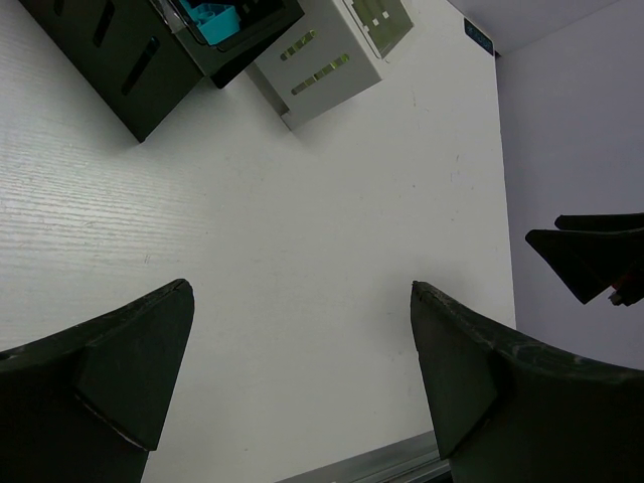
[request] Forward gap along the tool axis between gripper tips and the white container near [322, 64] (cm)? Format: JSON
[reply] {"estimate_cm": 26.3}
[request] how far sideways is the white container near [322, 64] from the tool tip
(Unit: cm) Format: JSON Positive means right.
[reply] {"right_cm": 1.0}
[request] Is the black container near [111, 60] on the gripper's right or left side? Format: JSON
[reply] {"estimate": "left"}
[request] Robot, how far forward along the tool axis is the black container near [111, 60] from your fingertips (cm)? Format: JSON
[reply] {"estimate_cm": 18.5}
